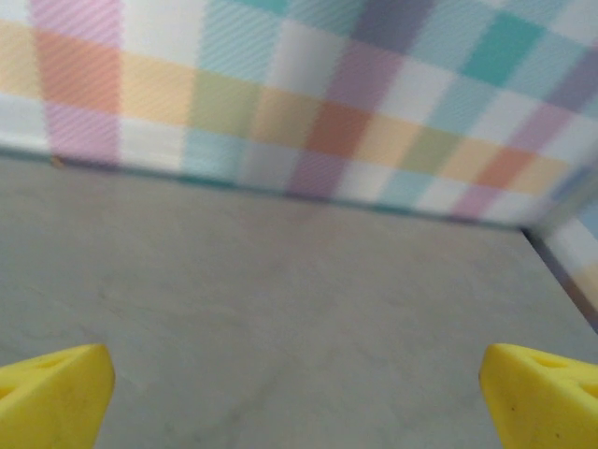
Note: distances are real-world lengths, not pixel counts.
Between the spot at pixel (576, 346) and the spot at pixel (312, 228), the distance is 481mm.
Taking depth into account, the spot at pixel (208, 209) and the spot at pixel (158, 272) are 132mm apart.
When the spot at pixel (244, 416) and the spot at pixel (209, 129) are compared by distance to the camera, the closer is the spot at pixel (244, 416).
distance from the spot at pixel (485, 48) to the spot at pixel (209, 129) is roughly 399mm
